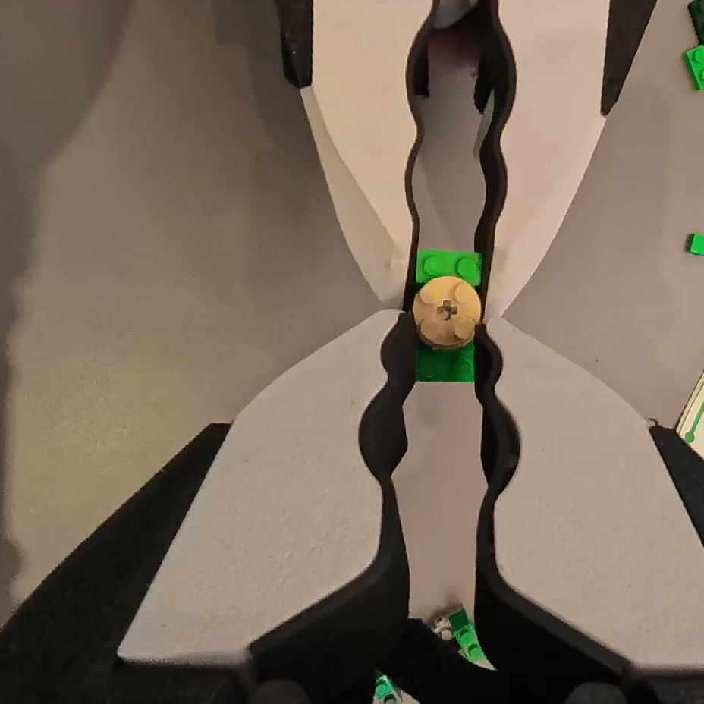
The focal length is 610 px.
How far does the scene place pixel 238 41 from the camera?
240mm

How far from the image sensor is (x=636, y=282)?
0.814 feet

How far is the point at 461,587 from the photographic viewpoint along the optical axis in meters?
0.261

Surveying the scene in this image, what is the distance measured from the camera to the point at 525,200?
0.139m

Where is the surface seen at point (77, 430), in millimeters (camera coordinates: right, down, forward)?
(-101, 31, 254)

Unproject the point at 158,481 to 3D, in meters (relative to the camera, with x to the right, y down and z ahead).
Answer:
(-0.025, 0.018, 0.088)

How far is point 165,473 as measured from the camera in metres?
0.090

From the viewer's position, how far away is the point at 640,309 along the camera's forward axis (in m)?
0.249

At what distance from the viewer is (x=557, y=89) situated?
0.136m

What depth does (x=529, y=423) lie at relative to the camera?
0.300 ft

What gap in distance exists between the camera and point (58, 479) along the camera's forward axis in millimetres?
255
